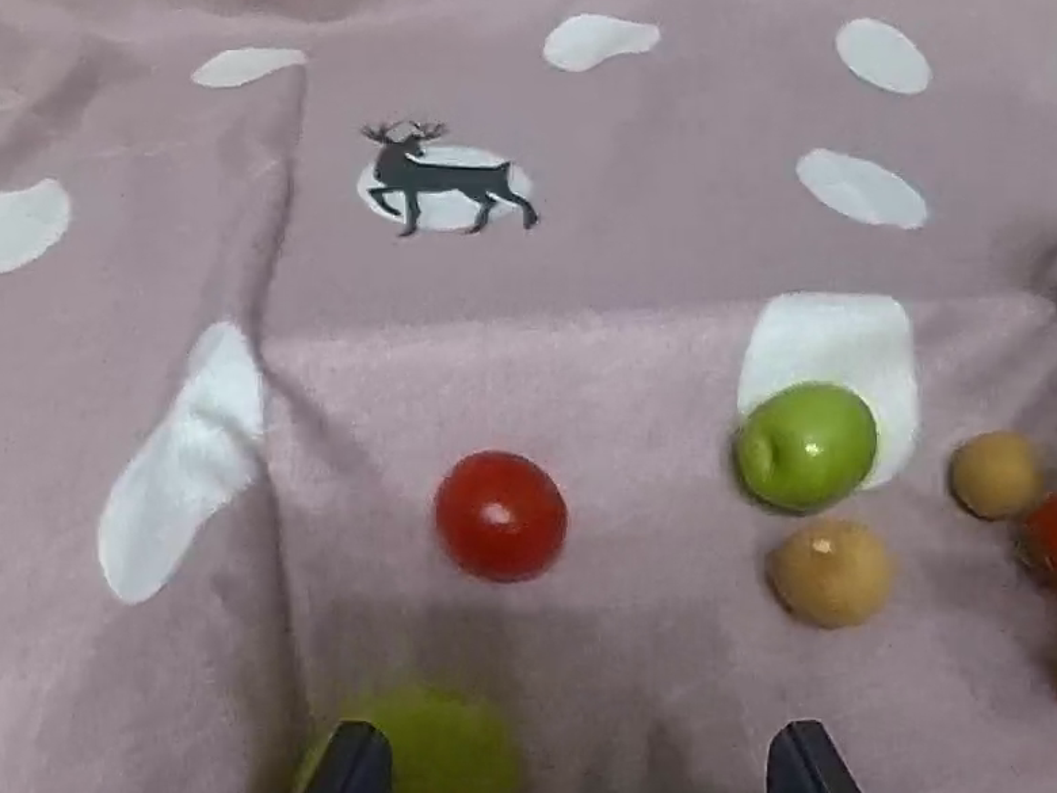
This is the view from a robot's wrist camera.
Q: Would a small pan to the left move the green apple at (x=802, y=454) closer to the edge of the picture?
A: yes
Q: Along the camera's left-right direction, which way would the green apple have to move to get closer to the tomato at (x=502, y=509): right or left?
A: left
